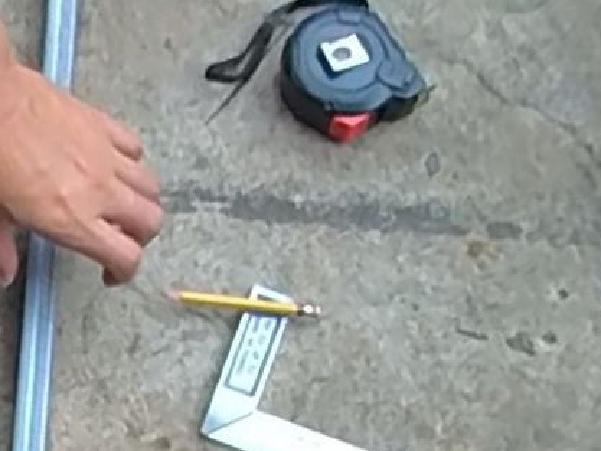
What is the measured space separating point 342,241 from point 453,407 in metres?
0.127

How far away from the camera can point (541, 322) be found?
63.5 cm

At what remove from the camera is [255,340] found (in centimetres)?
59.8

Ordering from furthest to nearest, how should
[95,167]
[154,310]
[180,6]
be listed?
[180,6]
[154,310]
[95,167]

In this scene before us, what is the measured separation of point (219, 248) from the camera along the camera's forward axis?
62.5 centimetres

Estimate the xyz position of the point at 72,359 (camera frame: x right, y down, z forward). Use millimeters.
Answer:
(-143, 84, 582)

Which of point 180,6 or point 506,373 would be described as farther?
point 180,6

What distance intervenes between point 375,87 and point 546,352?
200 mm

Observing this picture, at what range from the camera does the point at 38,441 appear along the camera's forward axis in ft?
1.777

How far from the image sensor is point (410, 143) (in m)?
0.672

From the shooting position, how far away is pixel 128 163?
1.777 ft

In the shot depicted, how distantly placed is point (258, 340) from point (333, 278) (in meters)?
0.067

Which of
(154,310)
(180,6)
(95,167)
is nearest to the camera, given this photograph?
(95,167)

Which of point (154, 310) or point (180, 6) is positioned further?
point (180, 6)

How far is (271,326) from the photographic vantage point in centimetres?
60.1

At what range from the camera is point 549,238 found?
658 millimetres

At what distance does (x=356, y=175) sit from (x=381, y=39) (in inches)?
3.46

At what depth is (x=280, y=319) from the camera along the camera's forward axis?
60.2 centimetres

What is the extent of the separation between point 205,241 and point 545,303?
0.221 meters

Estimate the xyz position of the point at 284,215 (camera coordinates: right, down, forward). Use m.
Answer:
(-0.012, -0.006, 0.640)

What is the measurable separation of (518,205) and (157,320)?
0.251 metres

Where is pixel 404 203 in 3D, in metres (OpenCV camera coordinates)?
(0.067, -0.013, 0.655)
